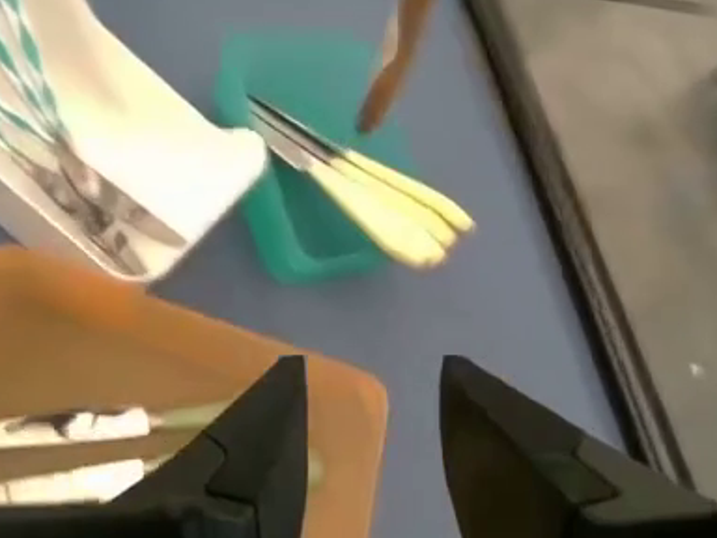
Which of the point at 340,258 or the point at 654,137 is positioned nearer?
the point at 340,258

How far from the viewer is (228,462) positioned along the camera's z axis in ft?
0.216

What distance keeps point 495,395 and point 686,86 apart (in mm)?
3134

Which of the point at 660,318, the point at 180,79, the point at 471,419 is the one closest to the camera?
the point at 471,419

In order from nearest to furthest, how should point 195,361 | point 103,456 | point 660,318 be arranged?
point 103,456 < point 195,361 < point 660,318

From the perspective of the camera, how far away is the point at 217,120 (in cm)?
47.6

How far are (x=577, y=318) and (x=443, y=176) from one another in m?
0.191

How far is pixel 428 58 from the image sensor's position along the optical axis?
63.0 centimetres

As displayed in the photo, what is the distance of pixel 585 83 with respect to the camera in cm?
238.6

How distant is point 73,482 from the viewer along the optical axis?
1.109ft

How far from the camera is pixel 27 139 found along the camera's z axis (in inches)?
13.63

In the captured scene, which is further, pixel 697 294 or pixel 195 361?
pixel 697 294

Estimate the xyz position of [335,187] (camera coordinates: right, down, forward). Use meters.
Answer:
(-0.018, -0.059, 0.441)

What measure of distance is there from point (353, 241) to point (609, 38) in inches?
99.45

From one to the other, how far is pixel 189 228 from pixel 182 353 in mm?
97

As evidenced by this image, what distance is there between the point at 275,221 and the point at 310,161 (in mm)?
63

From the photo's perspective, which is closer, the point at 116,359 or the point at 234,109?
the point at 116,359

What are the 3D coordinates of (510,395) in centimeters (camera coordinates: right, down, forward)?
(2.1, 1.7, 8.5)

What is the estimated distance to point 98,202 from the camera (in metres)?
0.354

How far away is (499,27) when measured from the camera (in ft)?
2.265

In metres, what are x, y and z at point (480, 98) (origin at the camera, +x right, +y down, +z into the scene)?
(0.127, -0.179, 0.649)

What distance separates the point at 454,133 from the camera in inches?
23.98

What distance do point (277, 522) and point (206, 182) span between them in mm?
338
